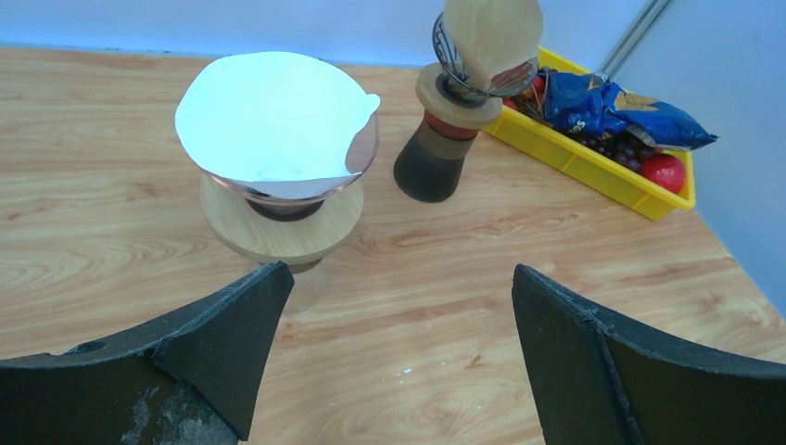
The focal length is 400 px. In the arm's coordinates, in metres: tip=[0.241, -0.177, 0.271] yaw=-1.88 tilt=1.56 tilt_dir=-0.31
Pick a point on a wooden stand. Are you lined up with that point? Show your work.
Wooden stand: at (296, 243)
Going straight down, the gripper lands at: (324, 424)
Offset right in the image ≈ -0.044 m
Offset up in the image ≈ 0.083 m
Image right, in the arm's axes = (cos(yaw), sin(yaw)) = (cos(-1.88), sin(-1.88)) = (-0.304, -0.953)
Image up, in the arm's axes = (-sin(yaw), cos(yaw)) = (0.953, -0.304)
Move = offset right · image right + offset up · image up = -0.044 · (-0.304, -0.953) + 0.083 · (0.953, -0.304) = (0.092, 0.017) m
Goal = tip + move = (0.241, -0.177) + (0.092, 0.017) = (0.333, -0.160) m
Length of the move = √(0.092² + 0.017²) = 0.094 m
Lined up (within 0.02 m)? 0.094 ≥ 0.02, so no
